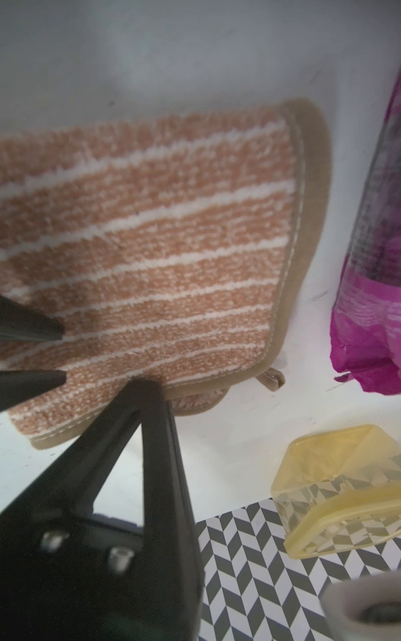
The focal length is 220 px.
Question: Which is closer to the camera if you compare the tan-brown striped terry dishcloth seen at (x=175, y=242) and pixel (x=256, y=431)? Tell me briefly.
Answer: That would be the tan-brown striped terry dishcloth seen at (x=175, y=242).

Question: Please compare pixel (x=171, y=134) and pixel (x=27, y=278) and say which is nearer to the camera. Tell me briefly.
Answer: Pixel (x=171, y=134), I think.

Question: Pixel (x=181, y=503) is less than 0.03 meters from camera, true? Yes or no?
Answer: no

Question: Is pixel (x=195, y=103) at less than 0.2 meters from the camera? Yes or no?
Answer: yes

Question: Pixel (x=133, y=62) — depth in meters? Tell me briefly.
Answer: Pixel (x=133, y=62) sits about 0.068 meters away.

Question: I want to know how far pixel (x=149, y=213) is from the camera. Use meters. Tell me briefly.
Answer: The depth is 0.074 meters.

